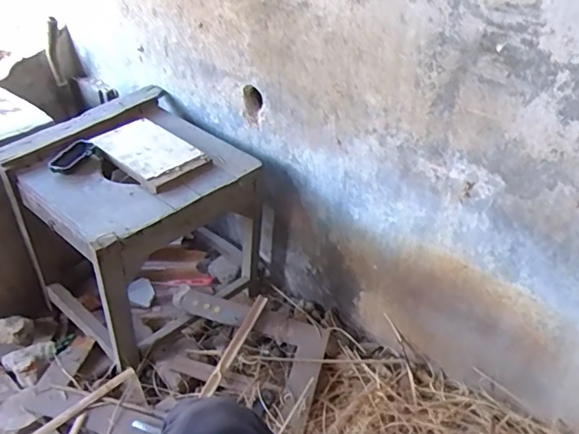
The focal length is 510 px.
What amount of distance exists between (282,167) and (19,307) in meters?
0.759

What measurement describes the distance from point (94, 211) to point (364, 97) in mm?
576

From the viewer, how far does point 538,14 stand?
2.288 feet

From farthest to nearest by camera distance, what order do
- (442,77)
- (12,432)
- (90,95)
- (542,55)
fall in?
(90,95), (12,432), (442,77), (542,55)

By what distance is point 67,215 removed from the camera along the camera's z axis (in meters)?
1.002

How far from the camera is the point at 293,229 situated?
1.274 meters

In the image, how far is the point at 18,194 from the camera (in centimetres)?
110.9

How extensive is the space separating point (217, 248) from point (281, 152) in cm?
43.7

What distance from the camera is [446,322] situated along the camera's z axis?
1.097 metres

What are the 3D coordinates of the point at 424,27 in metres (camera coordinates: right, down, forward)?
(0.214, -0.300, 0.808)

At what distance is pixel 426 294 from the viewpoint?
1095 millimetres

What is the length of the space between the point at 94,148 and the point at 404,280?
0.742m

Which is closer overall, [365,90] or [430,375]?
[365,90]

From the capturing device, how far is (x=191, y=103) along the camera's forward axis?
4.188 ft

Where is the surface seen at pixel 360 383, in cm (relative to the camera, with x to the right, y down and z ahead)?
(16.2, 38.1, 116.7)

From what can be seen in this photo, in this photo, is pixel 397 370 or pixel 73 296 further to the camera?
pixel 73 296

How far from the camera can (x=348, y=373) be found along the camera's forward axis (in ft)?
3.878

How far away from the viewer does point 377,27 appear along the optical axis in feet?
2.838

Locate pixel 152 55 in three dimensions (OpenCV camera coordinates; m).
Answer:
(-0.364, -0.428, 1.348)

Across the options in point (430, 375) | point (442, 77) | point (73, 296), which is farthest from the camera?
point (73, 296)

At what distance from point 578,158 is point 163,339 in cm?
95.4

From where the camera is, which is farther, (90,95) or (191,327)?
(90,95)

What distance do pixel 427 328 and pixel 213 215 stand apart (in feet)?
1.757
